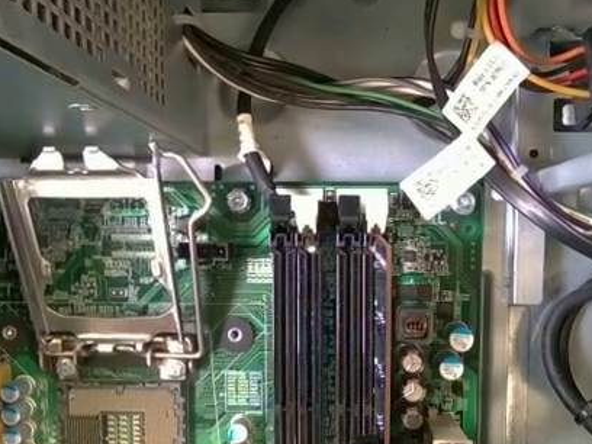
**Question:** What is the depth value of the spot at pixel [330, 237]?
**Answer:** 7.1 in

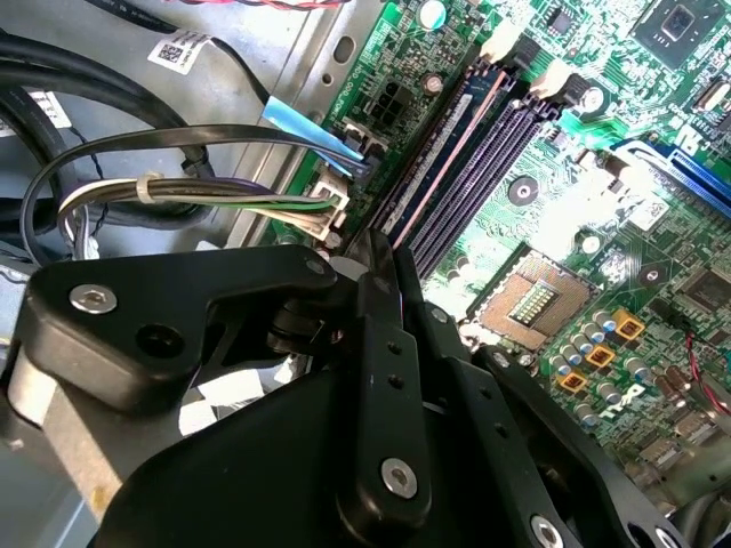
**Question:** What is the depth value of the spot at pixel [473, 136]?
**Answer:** 6.4 in

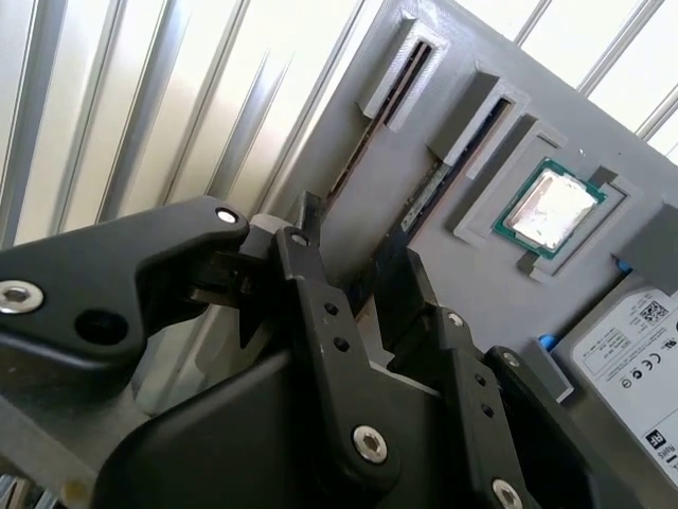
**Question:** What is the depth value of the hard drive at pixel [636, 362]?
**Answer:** 7.5 in

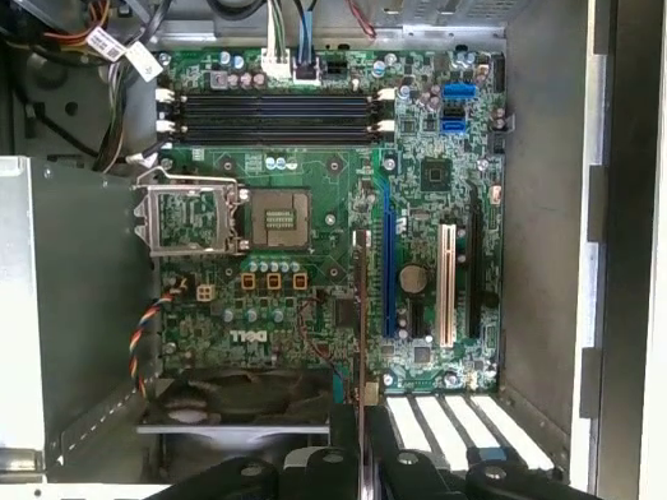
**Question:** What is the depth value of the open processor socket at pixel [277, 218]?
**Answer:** 14.0 in

